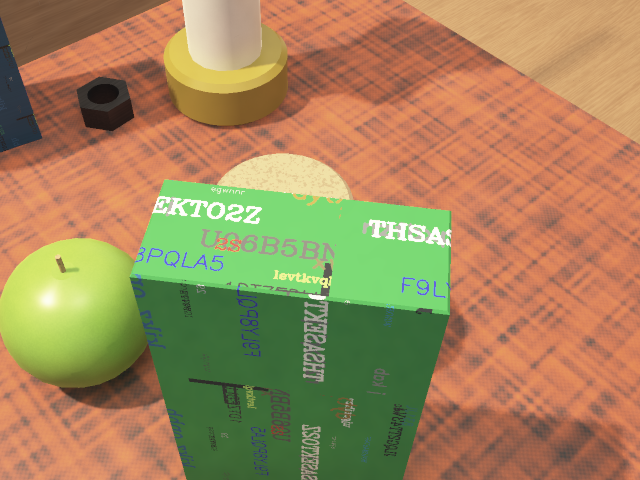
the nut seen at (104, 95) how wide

Best guess: 3.1 centimetres.

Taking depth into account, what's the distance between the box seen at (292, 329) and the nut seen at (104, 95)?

Close to 33.3 centimetres.

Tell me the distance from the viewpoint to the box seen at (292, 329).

22.7 centimetres from the camera.

